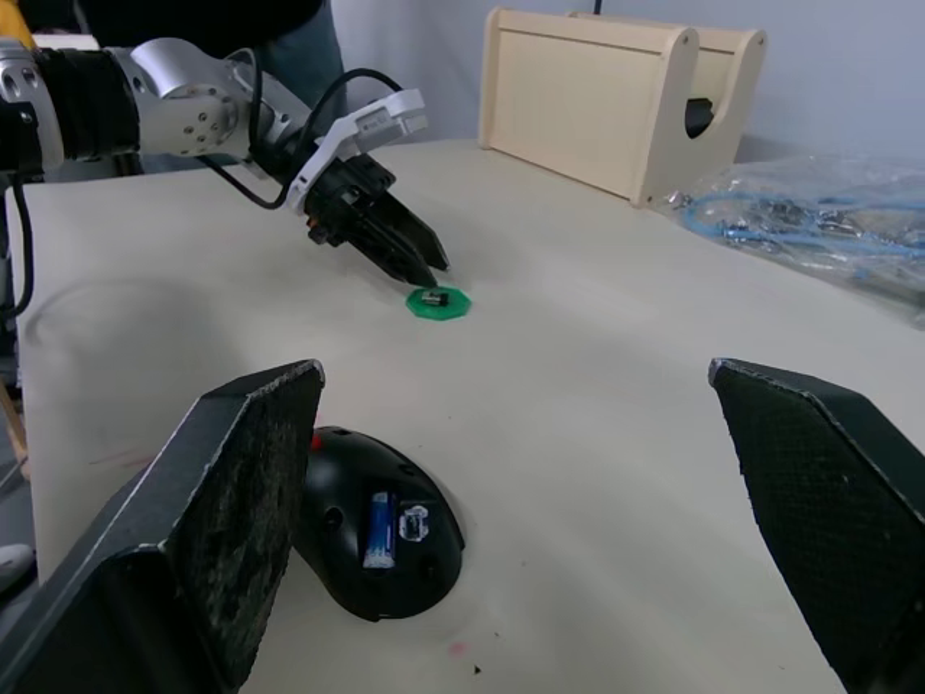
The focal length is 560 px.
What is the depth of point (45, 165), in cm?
30.9
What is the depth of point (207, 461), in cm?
6.2
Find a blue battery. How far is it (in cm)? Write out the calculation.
Pixel: (380, 545)
Endpoints: (378, 492), (378, 568)
Size in the image = 568 - 492 = 76 px
Physical size ≈ 3.1 cm
Distance = focal length · physical size / size in the image = 560 · 3.1 / 76 = 22.8 cm
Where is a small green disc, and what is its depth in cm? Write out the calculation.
Pixel: (441, 302)
Endpoints: (406, 304), (470, 304)
Size in the image = 470 - 406 = 64 px
Physical size ≈ 4.6 cm
Distance = focal length · physical size / size in the image = 560 · 4.6 / 64 = 40.2 cm
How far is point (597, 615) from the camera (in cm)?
21.3
